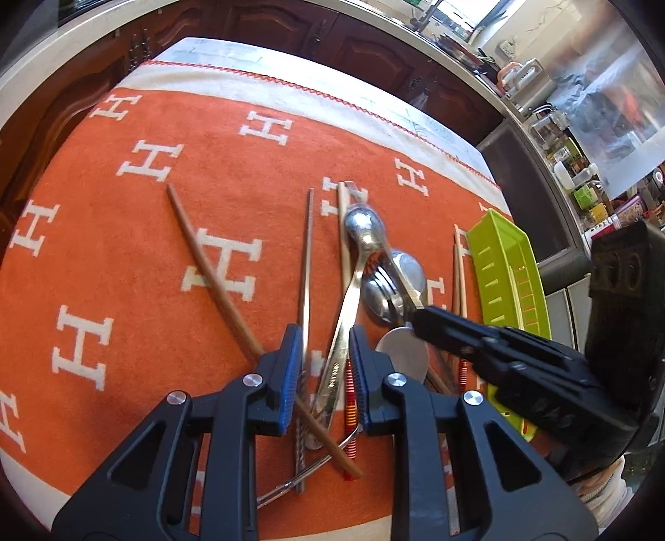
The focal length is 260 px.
- pixel (261, 379) range from camera: 0.08 m
- greater camera distance (pixel (466, 321), pixel (449, 241)): Pixel (449, 241)
- estimated depth of pixel (344, 175): 0.24 m
- distance camera to pixel (321, 451): 0.13 m
- pixel (201, 320) range from camera: 0.14 m
- estimated depth of pixel (190, 325): 0.13 m
